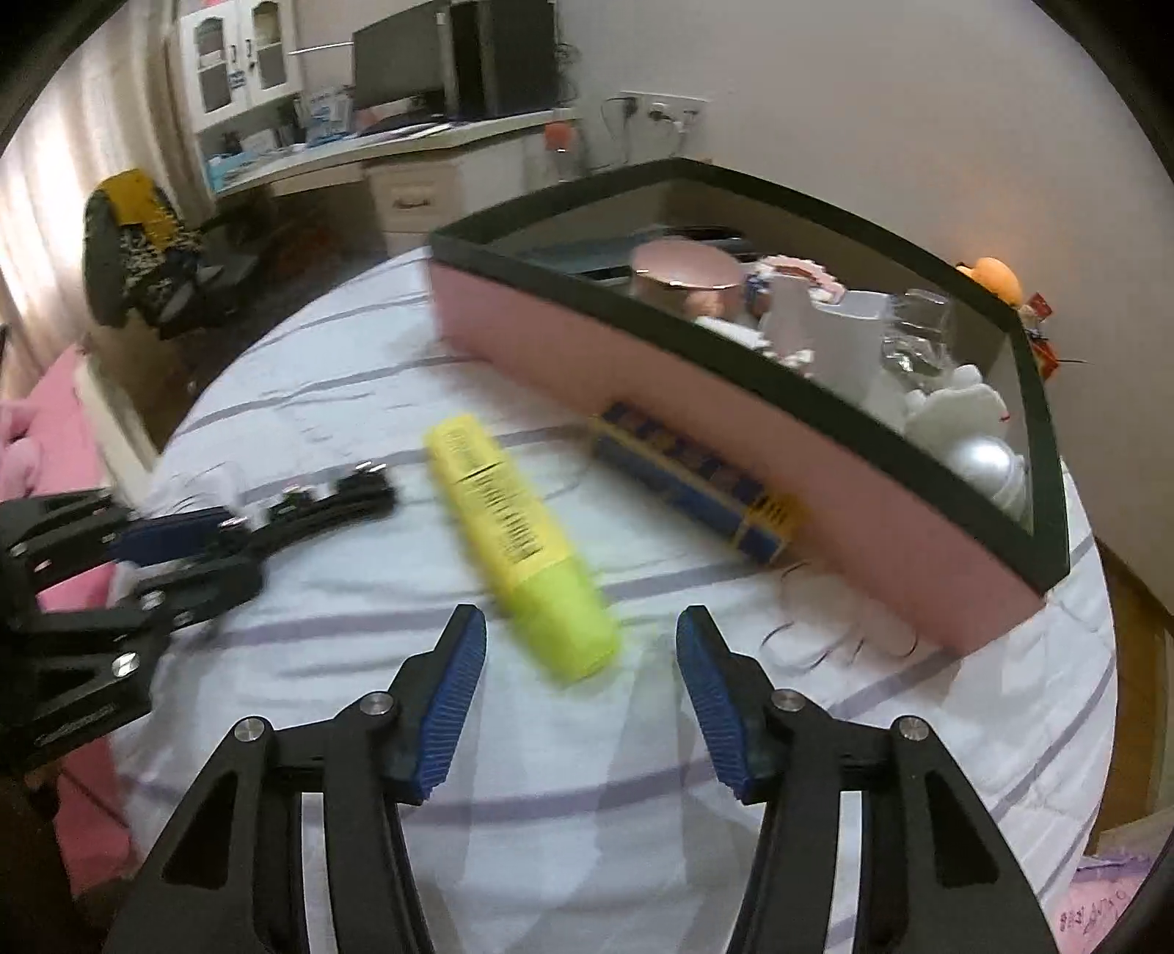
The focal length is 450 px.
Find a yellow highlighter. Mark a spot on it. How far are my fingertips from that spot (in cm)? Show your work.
Where the fingertips would meet: at (581, 628), depth ≈ 12.9 cm
Yellow highlighter: at (540, 581), depth ≈ 12.3 cm
Ahead = object depth - fingertip depth = 12.3 - 12.9 = -0.6 cm
Right of the fingertips ≈ -1.1 cm
Down from the fingertips ≈ -1.5 cm
Straight-line distance = sqrt(ahead^2 + right^2 + down^2) = sqrt((-0.6)^2 + (-1.1)^2 + (-1.5)^2) = 2.0 cm
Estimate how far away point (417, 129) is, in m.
0.780
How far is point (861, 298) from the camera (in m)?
0.149
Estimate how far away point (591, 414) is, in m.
0.177
